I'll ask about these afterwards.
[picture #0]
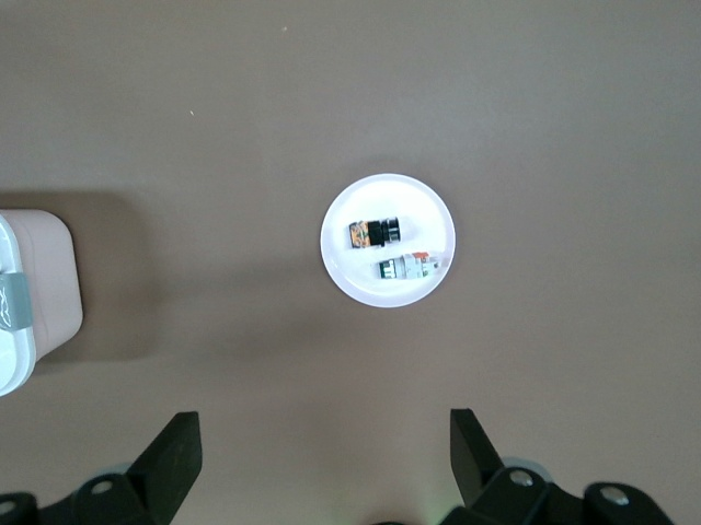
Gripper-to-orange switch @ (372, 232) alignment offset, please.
right: 1.7 inches, up: 2.1 inches
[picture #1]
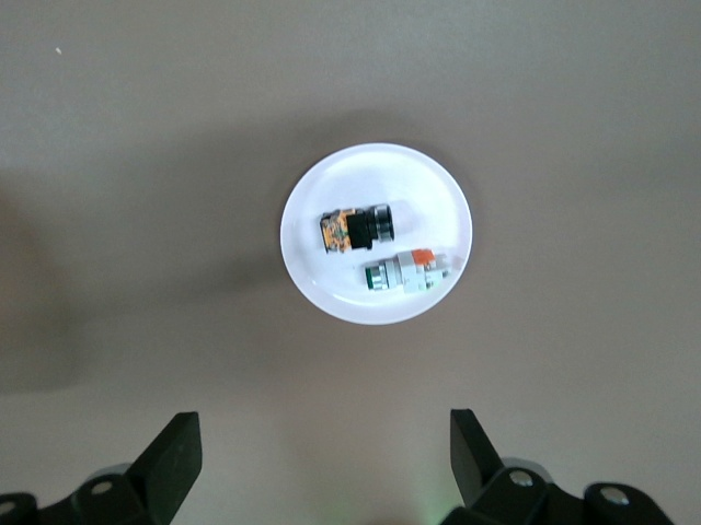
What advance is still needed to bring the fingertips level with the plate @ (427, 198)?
10.1 inches
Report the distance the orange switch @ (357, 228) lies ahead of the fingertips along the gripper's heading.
9.4 inches
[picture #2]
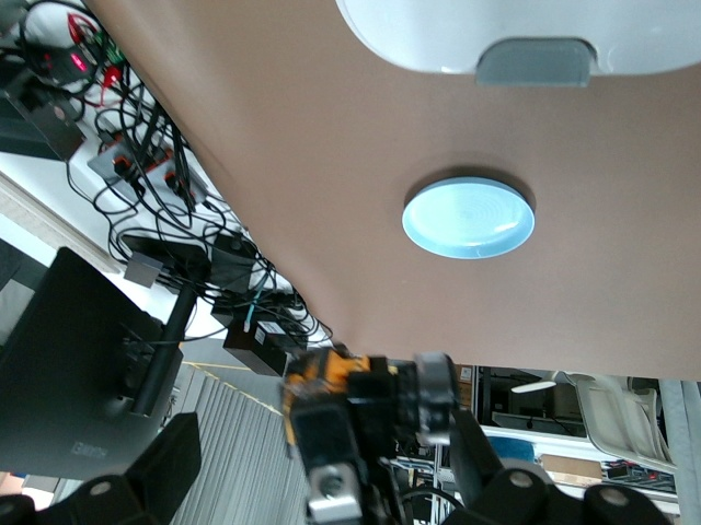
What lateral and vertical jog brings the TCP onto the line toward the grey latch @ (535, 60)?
right: 4.6 inches, up: 6.6 inches
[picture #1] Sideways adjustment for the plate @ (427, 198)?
right: 3.4 inches
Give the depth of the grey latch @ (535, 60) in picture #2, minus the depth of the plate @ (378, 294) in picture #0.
-14.3 inches
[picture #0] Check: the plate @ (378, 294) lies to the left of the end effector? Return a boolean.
false
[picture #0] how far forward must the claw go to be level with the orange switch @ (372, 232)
17.1 inches
